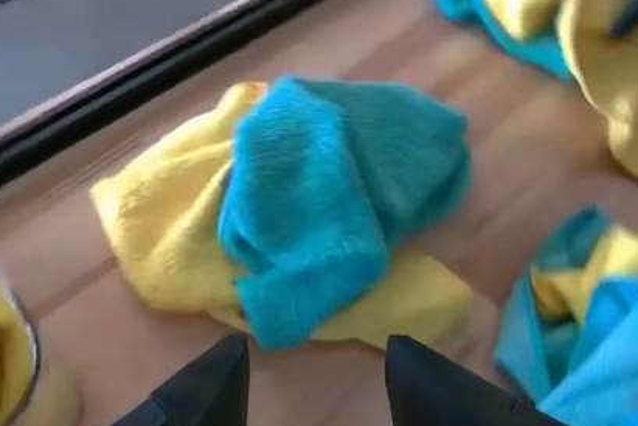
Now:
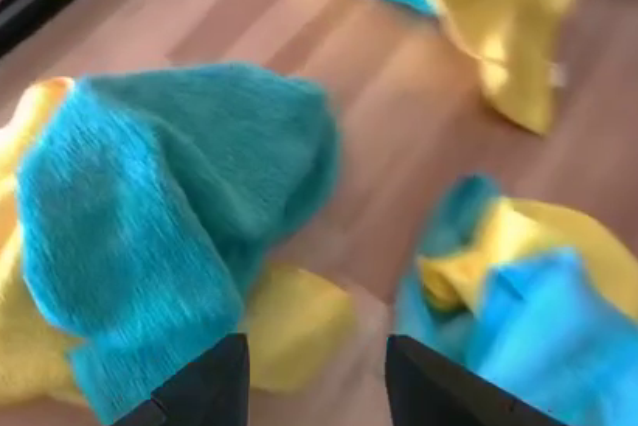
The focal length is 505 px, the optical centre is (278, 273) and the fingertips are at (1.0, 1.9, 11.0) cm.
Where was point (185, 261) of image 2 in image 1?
[350, 213]
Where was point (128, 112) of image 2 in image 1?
[321, 101]
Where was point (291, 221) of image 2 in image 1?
[423, 218]
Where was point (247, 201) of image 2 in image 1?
[395, 189]
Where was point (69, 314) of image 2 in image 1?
[260, 234]
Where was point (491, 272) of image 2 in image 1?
[601, 284]
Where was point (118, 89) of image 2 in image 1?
[311, 88]
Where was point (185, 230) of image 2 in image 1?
[353, 190]
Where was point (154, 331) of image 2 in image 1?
[319, 260]
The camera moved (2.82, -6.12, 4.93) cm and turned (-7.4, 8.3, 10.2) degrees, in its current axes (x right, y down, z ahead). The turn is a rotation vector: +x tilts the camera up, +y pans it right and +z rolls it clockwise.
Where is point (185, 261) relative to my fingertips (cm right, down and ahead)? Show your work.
Match in image 1: (350, 213)
Lens distortion: small
With the camera's turn undone = (350, 213) rotated by (7.4, -8.3, -10.2) degrees = (260, 141)
Disparity in y = 141 - 261 = -120 px
Pixels from centre = 141 - 273 = -132 px
Depth = (focal length × move down - pixels from centre × move ahead) / disparity = (505 × (-6.12) - (-132) × 4.93) / (-120) = (-3090.6 - (-650.76)) / (-120) = -2439.84 / (-120) = 20.3 cm
Right of the camera = (x - centre x) × depth / focal length = (185 - 278) × 20.3 / 505 = -3.7 cm
Down from the camera = (y - centre y) × depth / focal length = (261 - 273) × 20.3 / 505 = -0.5 cm
Offset = (right, down, depth) - fingertips = (-3.7, -0.5, 20.3) - (1.0, 1.9, 11.0) = (-4.7, -2.4, 9.3) cm
Between the fingers? no
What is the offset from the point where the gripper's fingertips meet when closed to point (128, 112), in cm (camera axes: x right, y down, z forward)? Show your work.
Match in image 1: (321, 101)
Lens distortion: small
With the camera's turn undone = (321, 101) rotated by (7.4, -8.3, -10.2) degrees = (209, 25)
Disparity in y = 25 - 112 = -87 px
Pixels from centre = 25 - 273 = -248 px
Depth = (focal length × move down - pixels from centre × move ahead) / disparity = (505 × (-6.12) - (-248) × 4.93) / (-87) = (-3090.6 - (-1222.64)) / (-87) = -1867.96 / (-87) = 21.5 cm
Right of the camera = (x - centre x) × depth / focal length = (128 - 278) × 21.5 / 505 = -6.4 cm
Down from the camera = (y - centre y) × depth / focal length = (112 - 273) × 21.5 / 505 = -6.9 cm
Offset = (right, down, depth) - fingertips = (-6.4, -6.9, 21.5) - (1.0, 1.9, 11.0) = (-7.4, -8.8, 10.5) cm
Between the fingers? no
